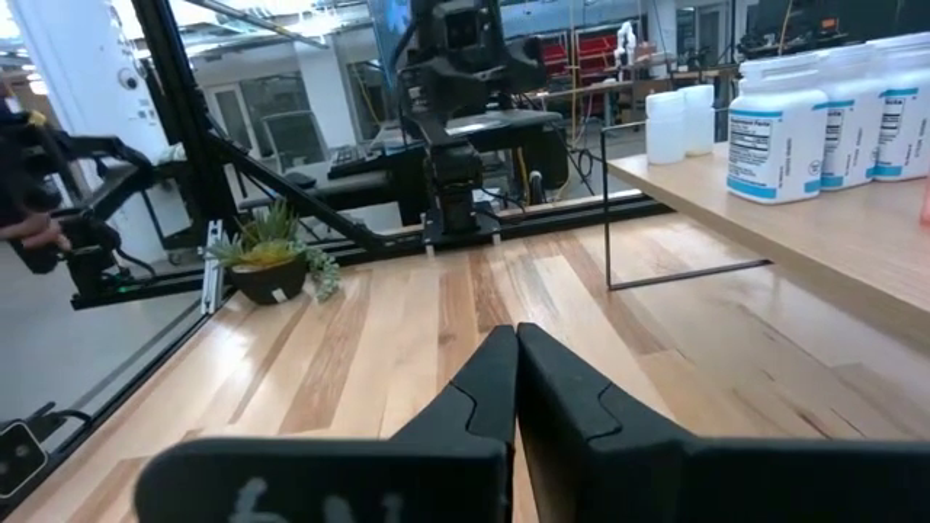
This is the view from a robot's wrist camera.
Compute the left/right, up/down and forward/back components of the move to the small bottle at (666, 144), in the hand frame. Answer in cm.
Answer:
right 16.4 cm, up 0.9 cm, forward 34.6 cm
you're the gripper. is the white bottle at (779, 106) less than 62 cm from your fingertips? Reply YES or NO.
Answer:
YES
